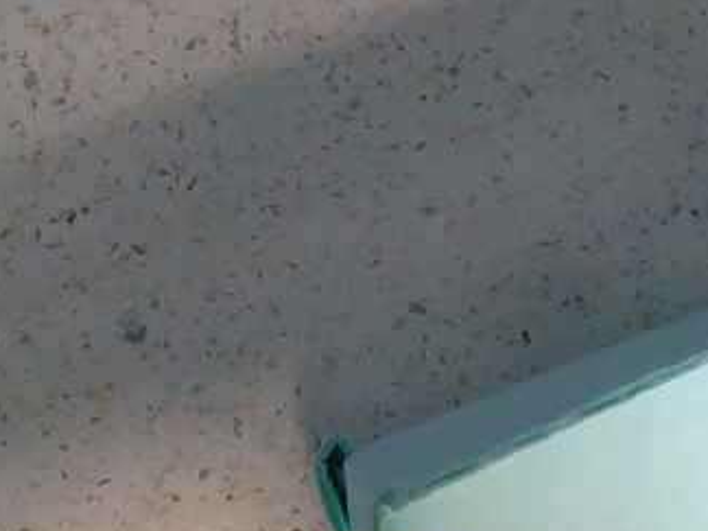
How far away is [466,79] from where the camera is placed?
235 mm

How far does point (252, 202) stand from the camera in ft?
0.734

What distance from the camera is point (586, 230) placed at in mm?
228

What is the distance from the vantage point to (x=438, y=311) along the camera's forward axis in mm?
221

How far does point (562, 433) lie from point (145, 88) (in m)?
0.161

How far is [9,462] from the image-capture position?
20.7cm

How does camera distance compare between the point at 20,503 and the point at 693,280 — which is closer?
the point at 20,503

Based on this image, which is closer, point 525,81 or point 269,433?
point 269,433

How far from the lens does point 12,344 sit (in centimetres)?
21.2

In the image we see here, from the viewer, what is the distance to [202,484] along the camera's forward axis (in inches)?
8.21

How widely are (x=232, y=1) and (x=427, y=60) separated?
0.056 metres

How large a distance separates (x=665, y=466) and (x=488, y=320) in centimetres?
11.3

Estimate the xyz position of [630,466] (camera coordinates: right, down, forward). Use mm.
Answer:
(36, 26, 109)

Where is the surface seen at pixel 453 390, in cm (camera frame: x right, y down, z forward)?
(2.6, 3.2, 21.7)

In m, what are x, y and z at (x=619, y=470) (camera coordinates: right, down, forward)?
(0.034, 0.027, 0.109)

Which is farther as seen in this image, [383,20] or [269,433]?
[383,20]

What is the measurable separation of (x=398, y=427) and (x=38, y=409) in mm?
89

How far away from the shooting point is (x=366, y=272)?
22.2 cm

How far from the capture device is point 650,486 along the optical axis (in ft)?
0.359

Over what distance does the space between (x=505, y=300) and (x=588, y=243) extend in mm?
28

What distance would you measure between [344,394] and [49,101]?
0.109m
